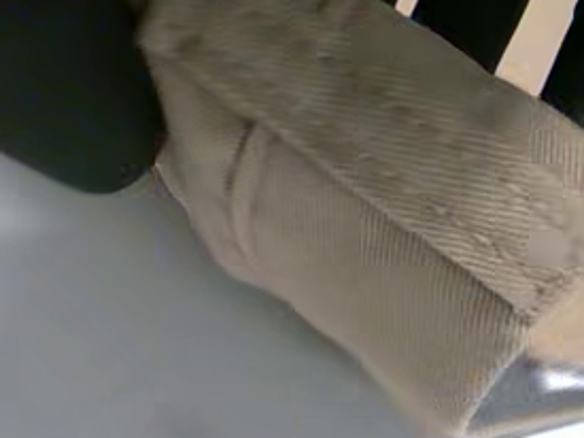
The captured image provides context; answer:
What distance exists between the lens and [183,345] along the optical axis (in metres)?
0.206

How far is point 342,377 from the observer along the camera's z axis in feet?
0.785

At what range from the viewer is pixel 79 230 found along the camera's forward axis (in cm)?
20.3

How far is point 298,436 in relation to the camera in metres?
0.215

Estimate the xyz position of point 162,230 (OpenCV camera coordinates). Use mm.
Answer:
(-35, 3, 223)

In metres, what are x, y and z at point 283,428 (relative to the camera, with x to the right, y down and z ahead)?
(-0.002, 0.053, 0.213)

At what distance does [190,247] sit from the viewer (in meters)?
0.227

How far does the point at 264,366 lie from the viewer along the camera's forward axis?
0.221m

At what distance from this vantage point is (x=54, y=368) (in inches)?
6.99

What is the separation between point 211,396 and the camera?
20.2 cm
